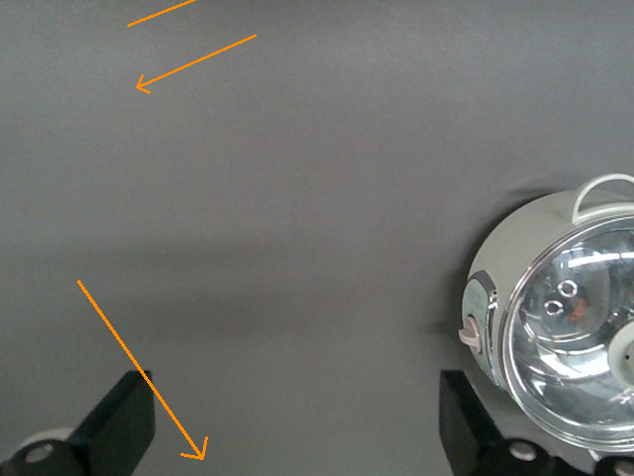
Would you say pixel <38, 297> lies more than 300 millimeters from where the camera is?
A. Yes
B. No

A. Yes

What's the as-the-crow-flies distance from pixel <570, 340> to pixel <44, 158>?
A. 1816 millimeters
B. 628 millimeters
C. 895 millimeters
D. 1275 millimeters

B. 628 millimeters

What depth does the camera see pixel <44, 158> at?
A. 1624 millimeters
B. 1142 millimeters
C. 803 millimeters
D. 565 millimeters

D. 565 millimeters

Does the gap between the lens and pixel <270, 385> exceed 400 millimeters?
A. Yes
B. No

A. Yes

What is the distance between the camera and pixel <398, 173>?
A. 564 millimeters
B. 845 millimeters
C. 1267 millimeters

A. 564 millimeters

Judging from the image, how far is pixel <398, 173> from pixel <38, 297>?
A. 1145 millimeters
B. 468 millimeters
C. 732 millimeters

B. 468 millimeters

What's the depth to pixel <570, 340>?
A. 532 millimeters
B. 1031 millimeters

A. 532 millimeters

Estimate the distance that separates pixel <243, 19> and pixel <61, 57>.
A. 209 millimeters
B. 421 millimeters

A. 209 millimeters

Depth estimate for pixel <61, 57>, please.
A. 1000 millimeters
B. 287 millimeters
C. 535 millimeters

C. 535 millimeters

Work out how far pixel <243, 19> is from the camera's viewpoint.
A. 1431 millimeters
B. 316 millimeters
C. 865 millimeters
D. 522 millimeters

D. 522 millimeters

